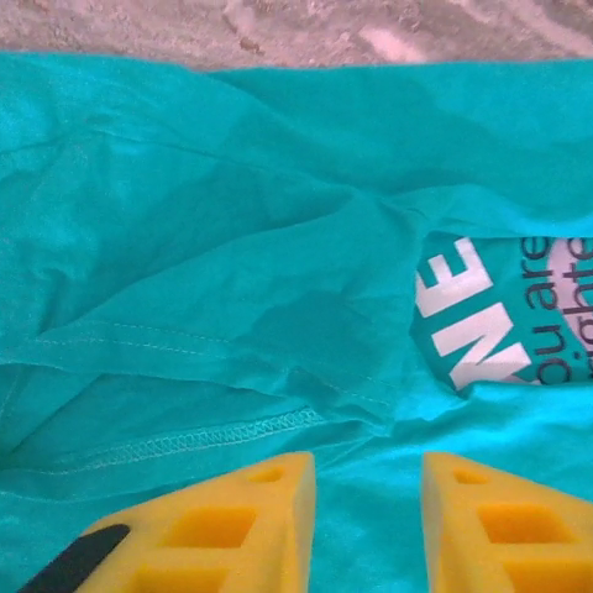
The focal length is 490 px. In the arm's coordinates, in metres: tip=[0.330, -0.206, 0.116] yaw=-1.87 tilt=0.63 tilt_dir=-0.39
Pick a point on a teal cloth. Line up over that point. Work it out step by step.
Teal cloth: at (208, 256)
Spot straight below the gripper: (352, 434)
Error right in the picture ≈ -0.053 m
Error up in the picture ≈ 0.063 m
Picture right, in the arm's axes = (cos(yaw), sin(yaw)) = (cos(-1.87), sin(-1.87)) = (-0.295, -0.956)
Picture up, in the arm's axes = (-sin(yaw), cos(yaw)) = (0.956, -0.295)
Move = error right × picture right + error up × picture up = -0.053 × (-0.295, -0.956) + 0.063 × (0.956, -0.295) = (0.076, 0.032) m
New position = tip + move = (0.330, -0.206) + (0.076, 0.032) = (0.406, -0.174) m
Distance to move = √(0.076² + 0.032²) = 0.082 m
Lined up already (within 0.02 m)? 0.082 ≥ 0.02, so no
